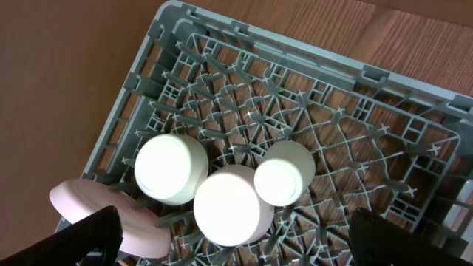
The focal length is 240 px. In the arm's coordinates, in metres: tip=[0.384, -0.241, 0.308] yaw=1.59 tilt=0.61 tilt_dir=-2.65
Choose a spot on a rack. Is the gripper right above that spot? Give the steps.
Rack: at (355, 148)
Where the gripper would land: (284, 180)
Error right in the picture ≈ 0.093 m
Error up in the picture ≈ 0.041 m
Picture right, in the arm's axes = (cos(yaw), sin(yaw)) = (cos(1.59), sin(1.59)) = (-0.019, 1.000)
Picture up, in the arm's axes = (-sin(yaw), cos(yaw)) = (-1.000, -0.019)
Move = error right × picture right + error up × picture up = 0.093 × (-0.019, 1.000) + 0.041 × (-1.000, -0.019) = (-0.043, 0.092) m
Target = tip + move = (0.384, -0.241) + (-0.043, 0.092) = (0.341, -0.149) m
Distance to move = √((-0.043)² + 0.092²) = 0.102 m
Lined up (within 0.02 m)? 0.102 ≥ 0.02, so no
